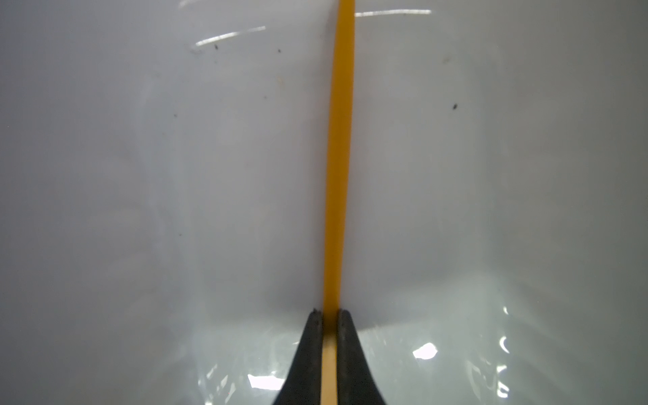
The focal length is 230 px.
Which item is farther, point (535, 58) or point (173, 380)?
point (173, 380)

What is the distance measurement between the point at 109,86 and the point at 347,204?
9.6cm

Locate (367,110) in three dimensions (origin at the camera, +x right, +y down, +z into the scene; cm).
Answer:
(1.5, -2.9, 8.4)

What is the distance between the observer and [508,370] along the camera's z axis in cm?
9.2

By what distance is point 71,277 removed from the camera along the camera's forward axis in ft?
0.30

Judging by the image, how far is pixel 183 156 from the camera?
85mm

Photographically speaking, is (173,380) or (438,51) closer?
(438,51)

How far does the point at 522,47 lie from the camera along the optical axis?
77 millimetres

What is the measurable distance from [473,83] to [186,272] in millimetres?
126

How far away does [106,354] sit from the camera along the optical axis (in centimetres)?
9.6

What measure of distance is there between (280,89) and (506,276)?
4.22 inches

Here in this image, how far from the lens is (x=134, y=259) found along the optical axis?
0.09 metres

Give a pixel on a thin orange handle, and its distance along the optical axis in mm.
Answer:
(338, 158), 85 mm

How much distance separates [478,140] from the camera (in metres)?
0.08

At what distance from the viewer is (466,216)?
88 millimetres

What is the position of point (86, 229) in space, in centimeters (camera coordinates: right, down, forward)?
(-9.4, 1.3, 8.8)

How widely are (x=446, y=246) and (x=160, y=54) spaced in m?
0.13
